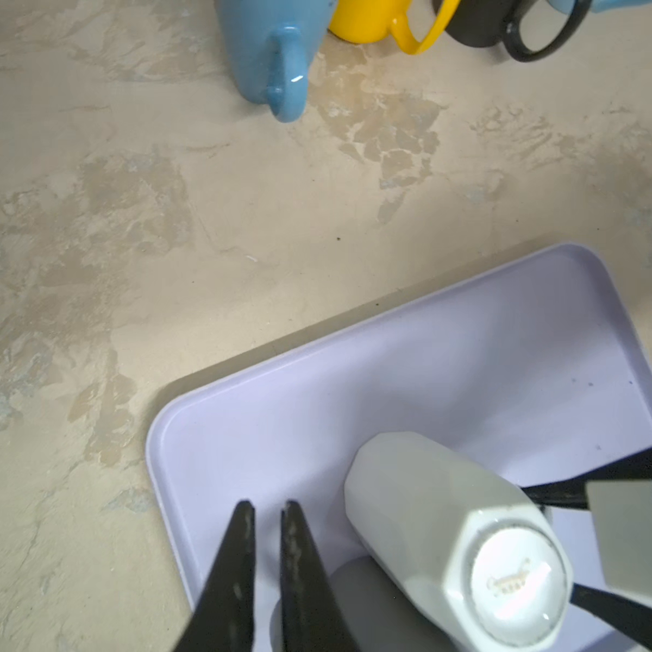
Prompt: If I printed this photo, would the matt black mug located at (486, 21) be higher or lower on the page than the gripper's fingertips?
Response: Higher

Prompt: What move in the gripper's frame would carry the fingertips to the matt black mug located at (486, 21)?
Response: 17.6 cm to the right; 15.6 cm up; 31.1 cm forward

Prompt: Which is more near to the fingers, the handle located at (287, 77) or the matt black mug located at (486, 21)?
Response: The handle

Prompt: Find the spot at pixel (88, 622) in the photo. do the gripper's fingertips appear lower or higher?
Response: Higher

